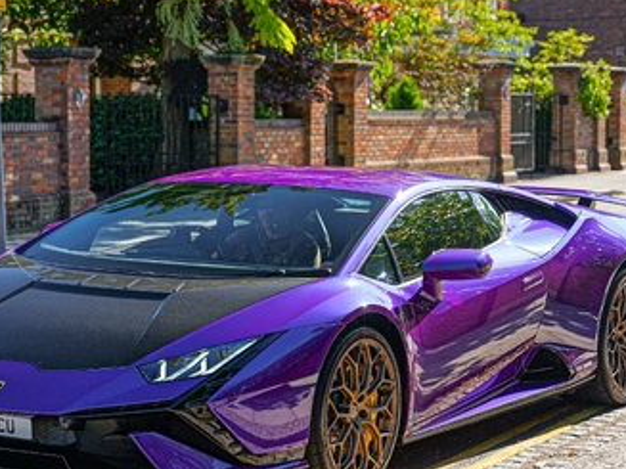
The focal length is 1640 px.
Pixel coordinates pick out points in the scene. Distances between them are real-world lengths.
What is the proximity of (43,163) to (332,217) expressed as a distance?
1448 centimetres

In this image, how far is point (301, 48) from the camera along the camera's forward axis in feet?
90.4

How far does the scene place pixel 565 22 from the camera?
66381 mm

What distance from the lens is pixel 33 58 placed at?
2169cm

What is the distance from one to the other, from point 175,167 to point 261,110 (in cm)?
298

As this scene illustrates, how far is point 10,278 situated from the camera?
714 cm

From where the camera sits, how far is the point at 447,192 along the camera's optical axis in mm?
8146

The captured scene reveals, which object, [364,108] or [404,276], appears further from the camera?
[364,108]

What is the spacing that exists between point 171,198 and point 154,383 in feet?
6.27

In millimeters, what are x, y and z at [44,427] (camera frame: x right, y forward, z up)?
(-1006, 6093, -727)

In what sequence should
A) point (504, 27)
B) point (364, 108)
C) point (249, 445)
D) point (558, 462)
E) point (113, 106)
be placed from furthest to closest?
point (504, 27), point (364, 108), point (113, 106), point (558, 462), point (249, 445)

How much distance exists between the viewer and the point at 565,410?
8.99 metres

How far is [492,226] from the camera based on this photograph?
828cm

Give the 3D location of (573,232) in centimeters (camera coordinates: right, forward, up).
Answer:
(137, 875, 1)

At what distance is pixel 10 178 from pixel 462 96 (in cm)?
1879

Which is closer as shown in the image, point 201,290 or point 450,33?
point 201,290

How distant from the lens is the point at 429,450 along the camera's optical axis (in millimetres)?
7897

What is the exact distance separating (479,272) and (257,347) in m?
1.50

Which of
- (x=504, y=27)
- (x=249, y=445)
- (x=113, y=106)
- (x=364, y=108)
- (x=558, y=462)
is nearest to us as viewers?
(x=249, y=445)

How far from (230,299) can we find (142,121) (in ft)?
61.5

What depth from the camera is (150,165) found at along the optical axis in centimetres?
2512

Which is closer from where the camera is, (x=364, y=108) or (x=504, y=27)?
(x=364, y=108)

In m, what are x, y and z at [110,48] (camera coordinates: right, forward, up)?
(-3.34, 26.91, 3.06)
